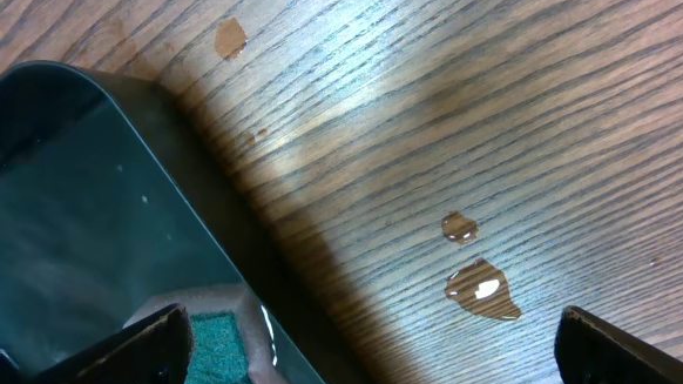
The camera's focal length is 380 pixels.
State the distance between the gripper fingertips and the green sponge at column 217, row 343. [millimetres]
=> 98 mm
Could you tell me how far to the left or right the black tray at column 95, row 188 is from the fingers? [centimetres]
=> left: 12.7 cm
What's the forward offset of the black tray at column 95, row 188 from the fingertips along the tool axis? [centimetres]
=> 8.4 cm
